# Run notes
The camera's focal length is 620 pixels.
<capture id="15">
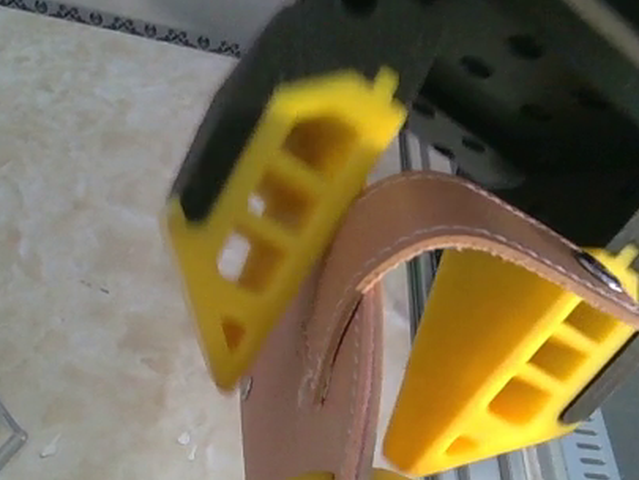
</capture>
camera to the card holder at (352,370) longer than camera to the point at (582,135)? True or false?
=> false
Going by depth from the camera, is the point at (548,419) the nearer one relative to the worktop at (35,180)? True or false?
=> true
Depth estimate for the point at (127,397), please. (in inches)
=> 14.5 inches
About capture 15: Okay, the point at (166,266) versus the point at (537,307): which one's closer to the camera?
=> the point at (537,307)
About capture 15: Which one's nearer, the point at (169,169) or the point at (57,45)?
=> the point at (169,169)
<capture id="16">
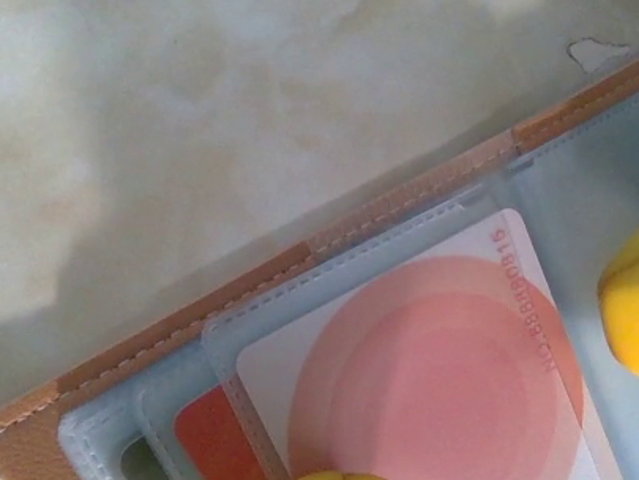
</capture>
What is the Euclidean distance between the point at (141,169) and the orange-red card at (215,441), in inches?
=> 1.7 inches
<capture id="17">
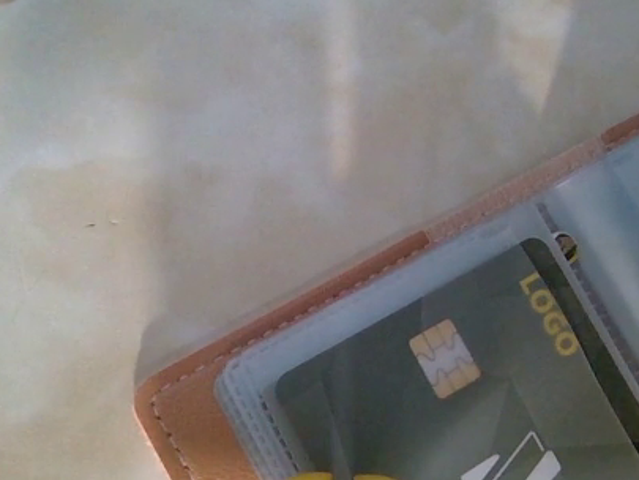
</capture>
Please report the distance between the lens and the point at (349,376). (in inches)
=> 3.9 inches
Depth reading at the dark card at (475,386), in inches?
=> 3.9 inches
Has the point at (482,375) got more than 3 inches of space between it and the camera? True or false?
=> true
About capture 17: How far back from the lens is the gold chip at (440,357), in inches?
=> 3.9 inches
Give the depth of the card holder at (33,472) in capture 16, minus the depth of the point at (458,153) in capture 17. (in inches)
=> -1.3 inches
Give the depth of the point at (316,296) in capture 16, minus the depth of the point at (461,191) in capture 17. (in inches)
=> -0.8 inches
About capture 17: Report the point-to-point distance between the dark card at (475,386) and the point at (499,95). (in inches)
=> 2.3 inches
